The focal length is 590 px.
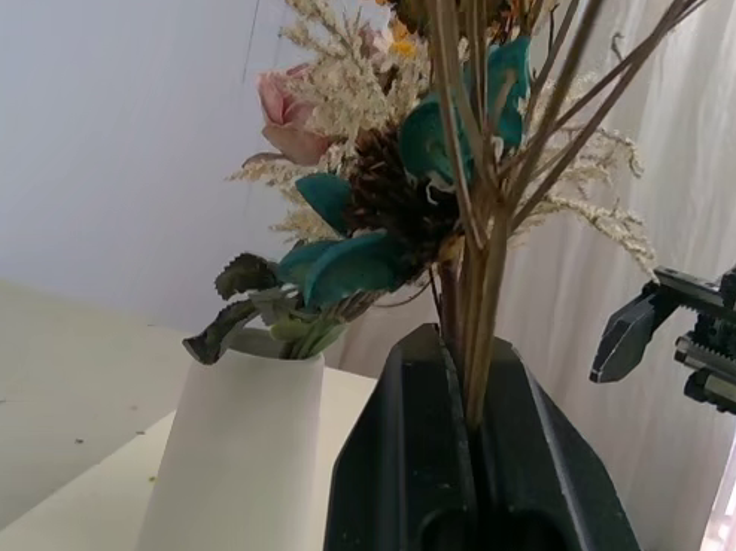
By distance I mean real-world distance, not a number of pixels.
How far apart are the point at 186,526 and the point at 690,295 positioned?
9.56 inches

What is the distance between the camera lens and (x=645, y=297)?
26.9cm

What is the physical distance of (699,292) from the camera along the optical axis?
0.256m

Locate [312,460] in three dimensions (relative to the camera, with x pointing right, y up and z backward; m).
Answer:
(-0.025, -0.082, -0.256)

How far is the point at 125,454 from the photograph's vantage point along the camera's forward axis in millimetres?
429

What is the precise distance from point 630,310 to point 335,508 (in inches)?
9.10

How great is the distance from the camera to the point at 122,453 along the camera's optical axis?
0.431 metres

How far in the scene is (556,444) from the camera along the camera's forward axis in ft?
0.210

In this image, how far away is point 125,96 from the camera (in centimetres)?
88.3

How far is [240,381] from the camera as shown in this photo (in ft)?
0.796

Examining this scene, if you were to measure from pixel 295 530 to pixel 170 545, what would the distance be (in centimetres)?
5.3

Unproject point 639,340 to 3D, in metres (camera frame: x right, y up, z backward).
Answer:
(0.119, -0.028, -0.252)

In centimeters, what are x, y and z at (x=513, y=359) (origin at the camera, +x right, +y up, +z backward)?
(1.9, -1.1, -7.4)

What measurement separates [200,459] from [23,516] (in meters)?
0.163

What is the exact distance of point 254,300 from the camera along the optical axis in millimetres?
221

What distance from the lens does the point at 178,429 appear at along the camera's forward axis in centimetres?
25.6
